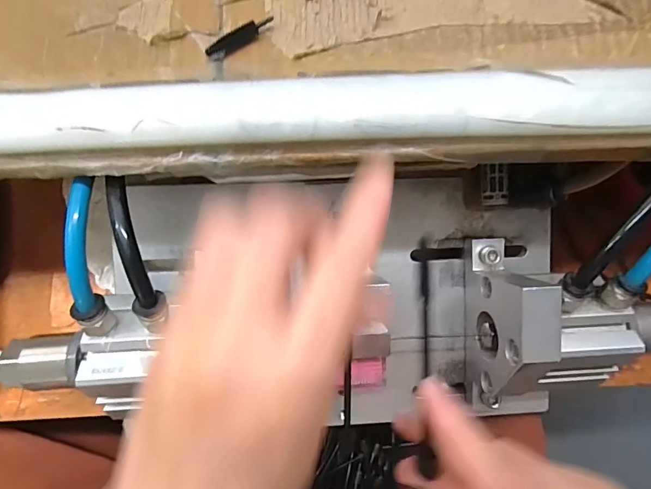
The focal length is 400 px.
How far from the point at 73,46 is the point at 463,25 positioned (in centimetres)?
17.8

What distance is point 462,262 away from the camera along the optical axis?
0.260 metres

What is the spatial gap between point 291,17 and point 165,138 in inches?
3.30

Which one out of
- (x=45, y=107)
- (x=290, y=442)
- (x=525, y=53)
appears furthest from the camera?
(x=525, y=53)

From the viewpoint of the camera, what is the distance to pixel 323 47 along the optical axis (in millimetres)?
183

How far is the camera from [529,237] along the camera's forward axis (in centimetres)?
26.3

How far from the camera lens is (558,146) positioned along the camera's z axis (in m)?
0.175

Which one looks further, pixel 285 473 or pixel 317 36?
pixel 317 36

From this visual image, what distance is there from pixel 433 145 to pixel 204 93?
0.097 metres

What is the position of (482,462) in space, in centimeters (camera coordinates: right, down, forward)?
(5.5, 7.6, 14.1)

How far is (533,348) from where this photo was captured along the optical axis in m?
0.198

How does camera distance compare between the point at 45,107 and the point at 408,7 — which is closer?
the point at 45,107

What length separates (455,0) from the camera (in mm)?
189

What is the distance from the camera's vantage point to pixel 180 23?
185 mm

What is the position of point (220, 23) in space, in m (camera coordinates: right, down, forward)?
(-0.049, -0.102, 0.186)

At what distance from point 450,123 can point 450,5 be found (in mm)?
67

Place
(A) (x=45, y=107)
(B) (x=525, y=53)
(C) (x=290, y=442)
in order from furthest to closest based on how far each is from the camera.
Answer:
(B) (x=525, y=53) > (A) (x=45, y=107) > (C) (x=290, y=442)

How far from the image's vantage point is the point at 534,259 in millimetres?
263

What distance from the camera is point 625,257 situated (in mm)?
303

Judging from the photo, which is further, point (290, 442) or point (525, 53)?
point (525, 53)

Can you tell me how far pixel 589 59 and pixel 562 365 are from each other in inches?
5.95

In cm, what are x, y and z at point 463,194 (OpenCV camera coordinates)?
(8.7, -3.2, 25.6)

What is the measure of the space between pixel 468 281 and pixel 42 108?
0.242 m
